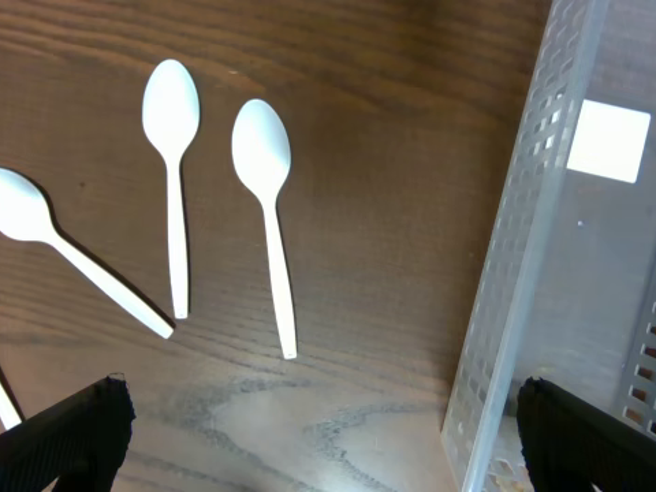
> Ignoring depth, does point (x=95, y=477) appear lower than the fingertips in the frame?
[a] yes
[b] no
a
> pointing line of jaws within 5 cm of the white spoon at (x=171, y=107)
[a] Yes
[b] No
b
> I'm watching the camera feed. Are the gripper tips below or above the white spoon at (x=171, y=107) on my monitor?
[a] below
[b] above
a
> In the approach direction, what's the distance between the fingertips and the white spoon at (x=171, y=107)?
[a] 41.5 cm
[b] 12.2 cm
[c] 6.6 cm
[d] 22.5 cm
d
